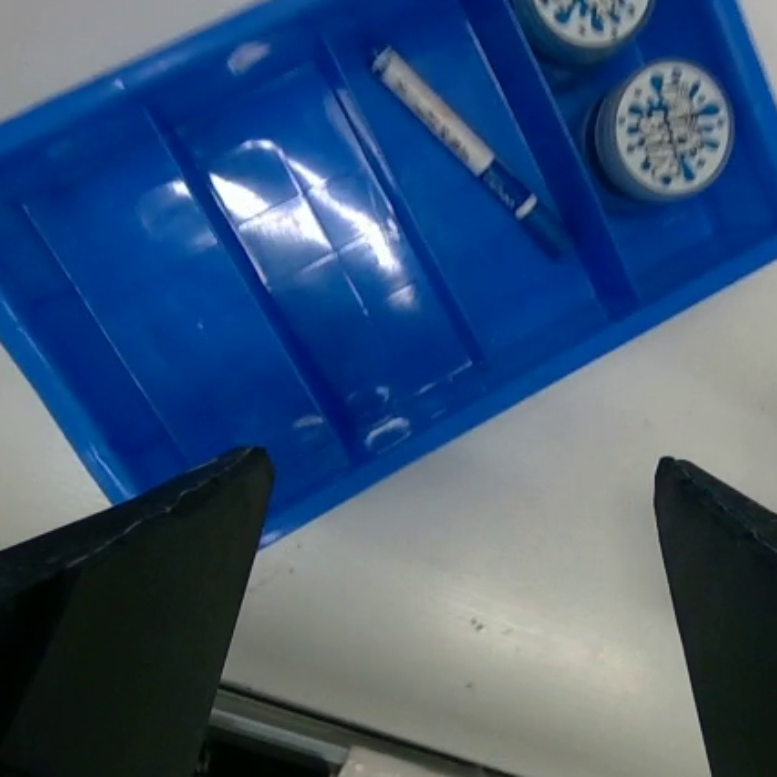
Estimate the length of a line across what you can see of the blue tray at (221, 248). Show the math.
Actual size ≈ 34.4 cm
Edges: (31, 381), (750, 47)
Apparent size = √((750 - 31)² + (381 - 47)²) = 793 px
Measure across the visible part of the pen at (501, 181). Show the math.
Actual size ≈ 14.0 cm
Edges: (378, 54), (568, 250)
Apparent size = √((568 - 378)² + (250 - 54)²) = 273 px
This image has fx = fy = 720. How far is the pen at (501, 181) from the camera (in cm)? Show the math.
Distance = focal length · actual size / apparent size = 720 · 14.0 / 273 = 36.9 cm
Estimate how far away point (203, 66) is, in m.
0.29
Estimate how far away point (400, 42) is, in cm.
36.5
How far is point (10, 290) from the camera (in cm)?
28.7
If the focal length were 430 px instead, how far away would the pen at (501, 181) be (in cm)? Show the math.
Distance = focal length · actual size / apparent size = 430 · 14.0 / 273 = 22.1 cm
